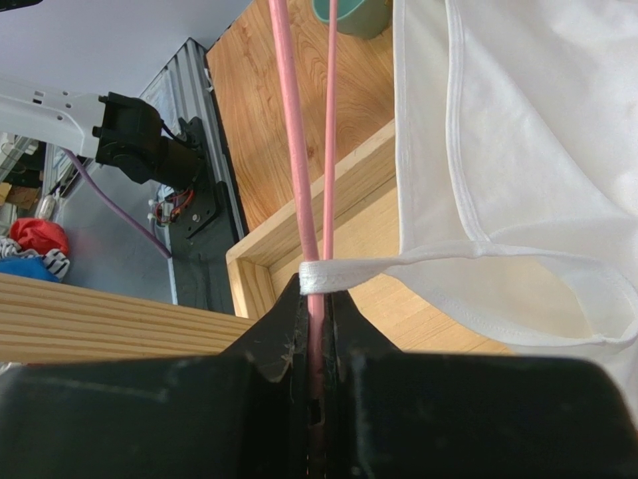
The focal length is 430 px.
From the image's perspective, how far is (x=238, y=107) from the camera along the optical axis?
2.023 feet

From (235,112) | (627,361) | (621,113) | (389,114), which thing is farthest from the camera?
(235,112)

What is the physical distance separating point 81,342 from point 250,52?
51.9 cm

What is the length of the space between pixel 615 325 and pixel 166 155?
1.714ft

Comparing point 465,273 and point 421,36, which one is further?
point 421,36

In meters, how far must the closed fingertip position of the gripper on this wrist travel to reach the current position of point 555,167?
0.18

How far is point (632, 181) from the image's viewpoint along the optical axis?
0.805 feet

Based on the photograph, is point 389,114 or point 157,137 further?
point 157,137

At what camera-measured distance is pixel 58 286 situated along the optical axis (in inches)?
10.25

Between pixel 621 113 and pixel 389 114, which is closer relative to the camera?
pixel 621 113

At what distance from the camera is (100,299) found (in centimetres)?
27.7

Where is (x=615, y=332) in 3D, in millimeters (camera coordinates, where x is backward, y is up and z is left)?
(-225, -50, -157)

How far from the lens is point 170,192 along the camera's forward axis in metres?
0.67

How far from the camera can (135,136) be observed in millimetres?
515

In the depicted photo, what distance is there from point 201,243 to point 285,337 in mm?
502

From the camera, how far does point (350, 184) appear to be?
1.295ft

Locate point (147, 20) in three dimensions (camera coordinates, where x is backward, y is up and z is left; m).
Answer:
(-0.743, 0.382, 0.299)

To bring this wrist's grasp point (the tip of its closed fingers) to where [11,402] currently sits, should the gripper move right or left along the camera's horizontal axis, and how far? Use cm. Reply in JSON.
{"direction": "left", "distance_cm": 2.3}

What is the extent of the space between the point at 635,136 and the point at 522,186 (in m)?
0.07

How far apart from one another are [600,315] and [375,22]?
1.201 ft

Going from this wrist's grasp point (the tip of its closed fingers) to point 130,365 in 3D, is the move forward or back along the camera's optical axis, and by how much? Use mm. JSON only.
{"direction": "back", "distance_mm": 115}

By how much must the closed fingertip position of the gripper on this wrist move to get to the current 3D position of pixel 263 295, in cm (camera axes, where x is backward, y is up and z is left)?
(-29.4, -4.1, 5.7)

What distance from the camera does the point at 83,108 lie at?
1.625 ft

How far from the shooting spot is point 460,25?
0.28 m

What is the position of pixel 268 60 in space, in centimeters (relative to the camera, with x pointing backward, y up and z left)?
(-60.2, 25.3, 7.1)

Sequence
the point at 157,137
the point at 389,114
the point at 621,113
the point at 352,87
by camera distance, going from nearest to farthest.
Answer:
the point at 621,113 → the point at 389,114 → the point at 352,87 → the point at 157,137

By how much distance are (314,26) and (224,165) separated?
0.726 ft
